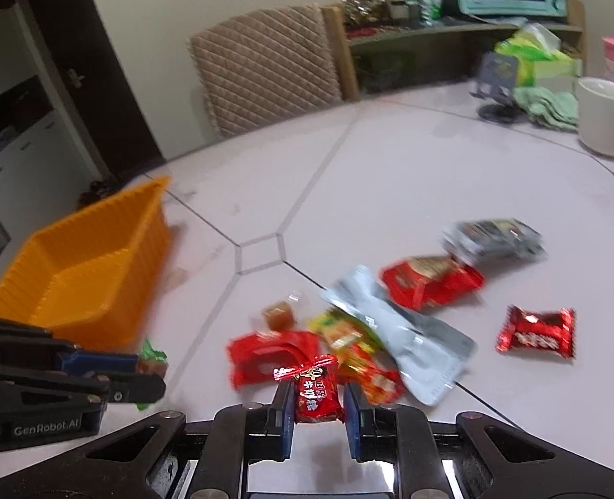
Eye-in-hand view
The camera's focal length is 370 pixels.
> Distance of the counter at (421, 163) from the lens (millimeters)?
Around 430 millimeters.
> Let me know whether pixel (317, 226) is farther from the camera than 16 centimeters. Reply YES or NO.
YES
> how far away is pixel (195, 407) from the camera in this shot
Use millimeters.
That's 252 millimeters.
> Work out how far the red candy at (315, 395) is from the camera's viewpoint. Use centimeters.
Maybe 12.9 centimeters.
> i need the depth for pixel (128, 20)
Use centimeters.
About 112.0 centimeters from the camera.
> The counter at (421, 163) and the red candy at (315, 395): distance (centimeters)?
Roughly 36.5 centimeters in a straight line.
